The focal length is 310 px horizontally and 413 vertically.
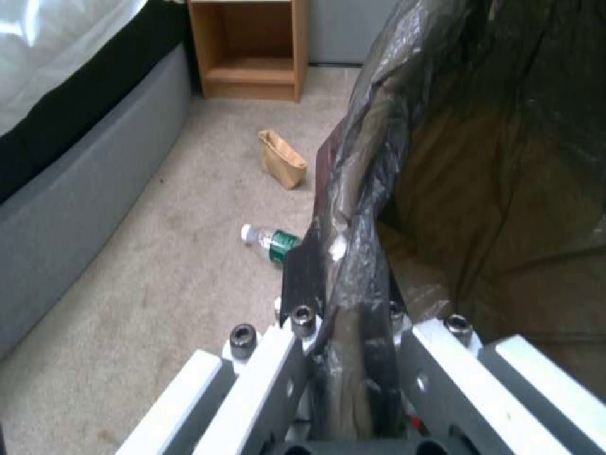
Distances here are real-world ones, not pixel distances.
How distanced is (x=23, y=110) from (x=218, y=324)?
462 millimetres

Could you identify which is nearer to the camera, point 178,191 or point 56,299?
point 56,299

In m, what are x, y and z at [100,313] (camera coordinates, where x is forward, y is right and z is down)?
(0.648, -0.424, 0.130)

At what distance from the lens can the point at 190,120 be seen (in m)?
1.117

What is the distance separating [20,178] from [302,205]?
59.0 cm

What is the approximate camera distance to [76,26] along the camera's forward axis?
0.620 metres

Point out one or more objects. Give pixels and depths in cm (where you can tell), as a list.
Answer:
- clear bottle (271, 241)
- tan carton (283, 157): 85.4 cm

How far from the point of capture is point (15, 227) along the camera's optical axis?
56.7cm

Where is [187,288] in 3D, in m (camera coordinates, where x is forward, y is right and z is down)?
(0.680, -0.252, 0.095)

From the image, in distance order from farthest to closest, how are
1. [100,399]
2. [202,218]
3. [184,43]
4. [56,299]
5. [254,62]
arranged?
[254,62]
[184,43]
[202,218]
[56,299]
[100,399]

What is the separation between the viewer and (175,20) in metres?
0.982

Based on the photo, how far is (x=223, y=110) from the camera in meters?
1.151

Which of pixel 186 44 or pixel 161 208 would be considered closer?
pixel 161 208

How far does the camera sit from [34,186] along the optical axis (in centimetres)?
60.3

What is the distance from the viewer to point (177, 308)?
65.3 centimetres

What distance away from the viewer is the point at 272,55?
51.34 inches

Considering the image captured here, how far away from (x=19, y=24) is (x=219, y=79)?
71.2 cm

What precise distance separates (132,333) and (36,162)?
12.41 inches
